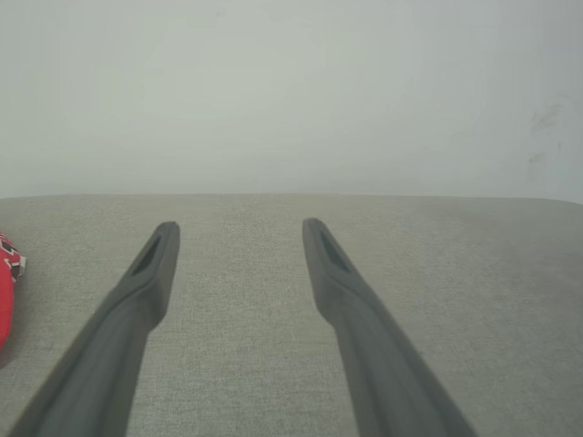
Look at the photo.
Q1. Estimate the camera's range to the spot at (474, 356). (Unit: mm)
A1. about 257 millimetres

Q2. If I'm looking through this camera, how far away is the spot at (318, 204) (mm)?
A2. about 466 millimetres

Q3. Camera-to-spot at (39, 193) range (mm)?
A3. about 578 millimetres

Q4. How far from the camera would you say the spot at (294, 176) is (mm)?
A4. about 672 millimetres

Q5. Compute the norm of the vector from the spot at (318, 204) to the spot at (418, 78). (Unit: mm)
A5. about 368 millimetres

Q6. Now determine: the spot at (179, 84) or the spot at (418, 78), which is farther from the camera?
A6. the spot at (418, 78)

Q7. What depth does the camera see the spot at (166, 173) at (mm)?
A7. about 609 millimetres

